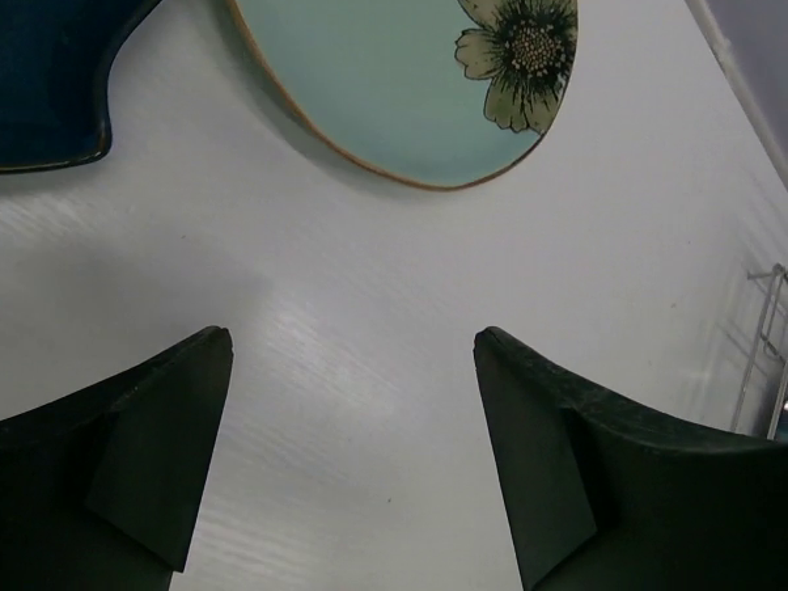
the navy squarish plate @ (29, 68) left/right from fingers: Left: 93 mm
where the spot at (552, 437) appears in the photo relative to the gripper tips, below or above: Below
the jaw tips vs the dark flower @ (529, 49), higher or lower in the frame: Lower
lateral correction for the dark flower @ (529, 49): Right
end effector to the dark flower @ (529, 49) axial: 186 mm
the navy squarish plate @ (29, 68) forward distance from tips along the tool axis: 59 mm
